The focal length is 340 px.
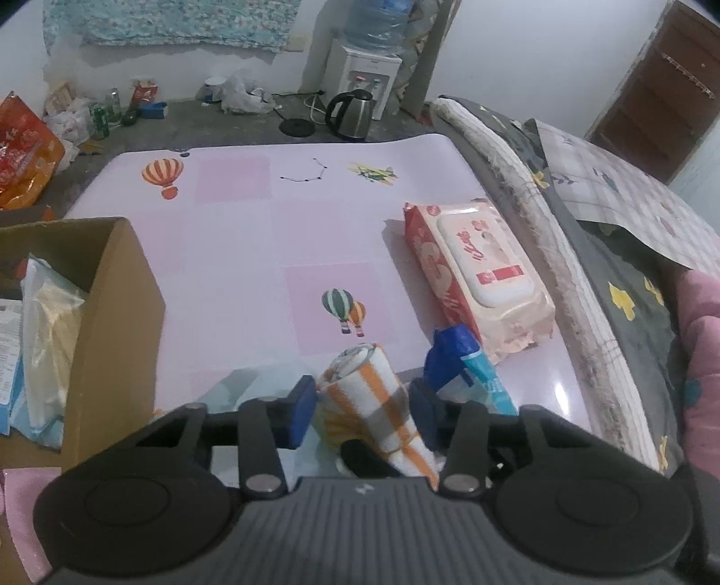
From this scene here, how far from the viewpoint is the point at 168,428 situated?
7.6 cm

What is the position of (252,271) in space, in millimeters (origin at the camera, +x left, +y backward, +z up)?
(110, -319, 36)

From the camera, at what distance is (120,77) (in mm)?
975

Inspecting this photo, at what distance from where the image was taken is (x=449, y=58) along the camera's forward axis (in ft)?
4.48

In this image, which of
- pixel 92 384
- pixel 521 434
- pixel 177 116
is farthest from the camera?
pixel 177 116

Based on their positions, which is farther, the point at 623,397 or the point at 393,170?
the point at 393,170

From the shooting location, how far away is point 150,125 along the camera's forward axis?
3.596 ft

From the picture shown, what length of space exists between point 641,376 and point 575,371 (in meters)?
0.13

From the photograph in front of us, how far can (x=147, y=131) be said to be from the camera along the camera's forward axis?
106.9 centimetres

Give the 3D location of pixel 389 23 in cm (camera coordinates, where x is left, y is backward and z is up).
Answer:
(-10.5, -102.8, 118.7)

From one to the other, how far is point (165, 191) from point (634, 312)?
2.219ft

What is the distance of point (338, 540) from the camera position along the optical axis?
0.04 metres

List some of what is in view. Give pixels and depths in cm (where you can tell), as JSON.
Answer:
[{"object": "orange-and-white striped rolled towel", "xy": [373, 395], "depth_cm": 15.1}, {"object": "mat", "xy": [251, 234], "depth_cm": 34.3}, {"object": "kettle", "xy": [351, 115], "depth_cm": 124.4}, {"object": "orange bag", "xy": [23, 152]}, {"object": "cardboard box", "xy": [112, 315], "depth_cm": 16.4}, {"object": "water dispenser", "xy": [368, 76]}]

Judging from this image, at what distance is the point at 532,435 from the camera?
0.07 m

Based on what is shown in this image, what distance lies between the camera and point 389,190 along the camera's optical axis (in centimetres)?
43.1

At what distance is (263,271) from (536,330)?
28.5 centimetres

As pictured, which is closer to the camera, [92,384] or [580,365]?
[92,384]

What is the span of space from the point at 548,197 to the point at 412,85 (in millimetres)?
1400
